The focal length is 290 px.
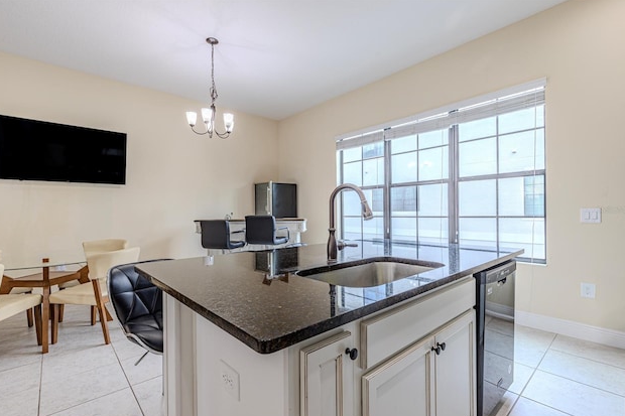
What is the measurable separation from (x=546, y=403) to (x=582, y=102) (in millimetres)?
2364

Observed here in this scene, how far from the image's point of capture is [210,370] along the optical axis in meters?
0.96

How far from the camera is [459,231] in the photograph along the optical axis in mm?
3292

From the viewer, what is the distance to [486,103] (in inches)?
119

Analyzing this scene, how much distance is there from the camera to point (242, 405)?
785mm

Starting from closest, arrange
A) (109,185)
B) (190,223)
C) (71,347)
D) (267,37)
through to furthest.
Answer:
(71,347)
(267,37)
(109,185)
(190,223)

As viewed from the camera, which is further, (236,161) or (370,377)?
(236,161)

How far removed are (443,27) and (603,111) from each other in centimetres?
154

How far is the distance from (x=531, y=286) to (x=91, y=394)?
3.61 m

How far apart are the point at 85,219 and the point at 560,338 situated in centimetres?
525

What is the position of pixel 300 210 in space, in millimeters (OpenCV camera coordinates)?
(-212, 36, 5225)

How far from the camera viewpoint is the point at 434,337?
107 cm

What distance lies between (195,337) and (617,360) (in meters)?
2.91

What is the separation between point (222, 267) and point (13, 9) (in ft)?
10.7

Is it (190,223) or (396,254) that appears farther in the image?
(190,223)

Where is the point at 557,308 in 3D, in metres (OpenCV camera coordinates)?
(2.19, 0.90, 2.59)

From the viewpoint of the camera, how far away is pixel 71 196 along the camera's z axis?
3.58m

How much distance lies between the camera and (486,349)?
4.59 feet

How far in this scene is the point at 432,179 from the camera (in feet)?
11.6

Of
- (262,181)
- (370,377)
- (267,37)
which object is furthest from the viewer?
(262,181)

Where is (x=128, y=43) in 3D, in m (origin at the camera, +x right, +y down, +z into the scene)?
(-1.94, -1.74, 3.04)

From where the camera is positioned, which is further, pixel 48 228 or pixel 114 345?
pixel 48 228

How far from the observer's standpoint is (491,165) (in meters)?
3.05
